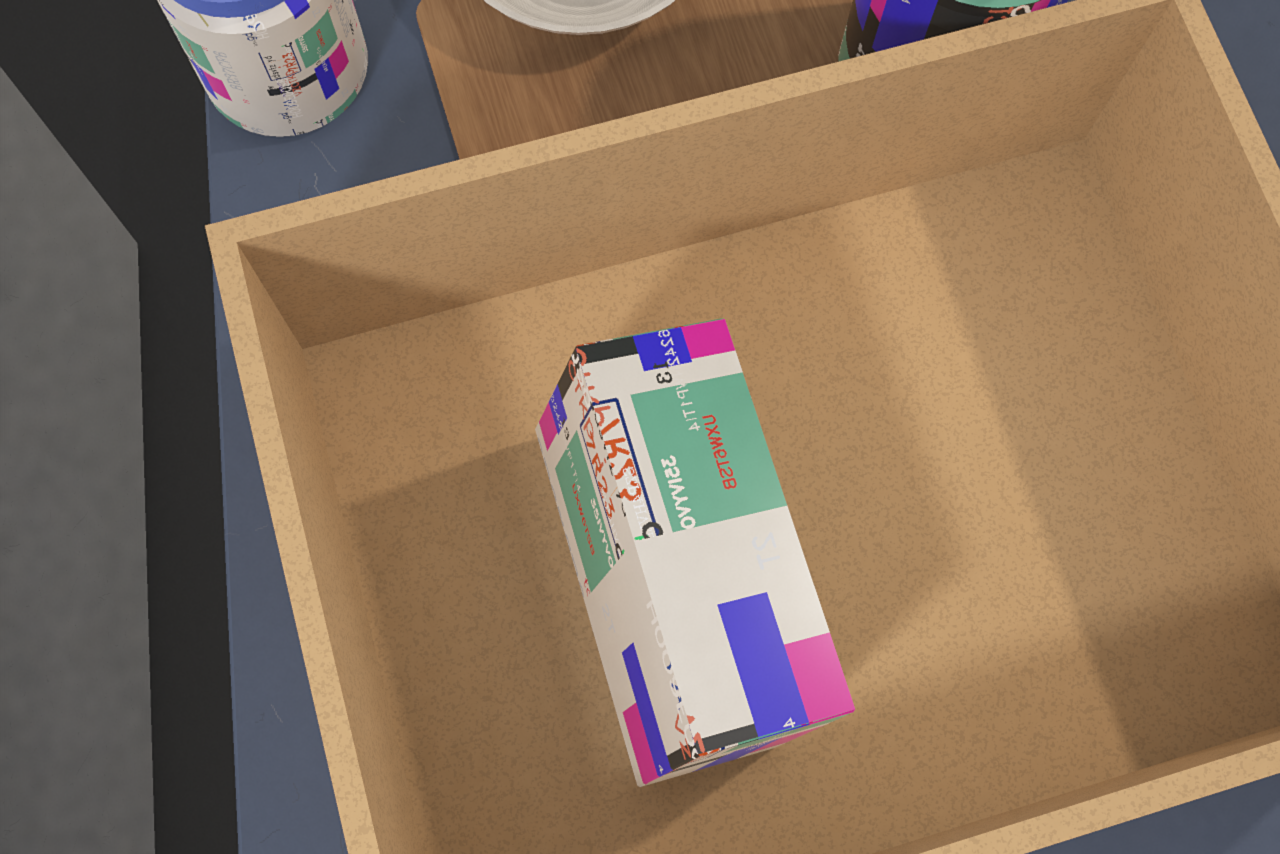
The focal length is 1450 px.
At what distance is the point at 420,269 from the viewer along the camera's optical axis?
0.612 meters

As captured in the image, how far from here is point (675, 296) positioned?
664 mm

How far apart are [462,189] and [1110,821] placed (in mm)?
325

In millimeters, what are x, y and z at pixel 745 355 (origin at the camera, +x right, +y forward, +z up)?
(48, 656, 32)

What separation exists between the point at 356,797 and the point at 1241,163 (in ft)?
1.335

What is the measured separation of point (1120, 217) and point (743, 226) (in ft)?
0.579

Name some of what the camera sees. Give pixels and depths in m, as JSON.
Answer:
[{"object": "box", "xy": [686, 552], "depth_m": 0.529}]

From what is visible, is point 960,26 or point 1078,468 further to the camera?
point 1078,468

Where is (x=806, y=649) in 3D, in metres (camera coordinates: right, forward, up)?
(0.061, 0.527, -0.081)

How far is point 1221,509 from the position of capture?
25.12 inches

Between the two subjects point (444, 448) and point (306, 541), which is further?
point (444, 448)

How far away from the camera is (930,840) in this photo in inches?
21.69

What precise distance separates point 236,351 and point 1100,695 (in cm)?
38.0

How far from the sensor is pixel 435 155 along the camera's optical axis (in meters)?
0.687

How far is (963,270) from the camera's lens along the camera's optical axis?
26.38 inches

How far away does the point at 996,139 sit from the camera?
2.165 ft

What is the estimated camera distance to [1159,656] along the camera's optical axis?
61.9cm

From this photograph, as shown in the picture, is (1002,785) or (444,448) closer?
(1002,785)
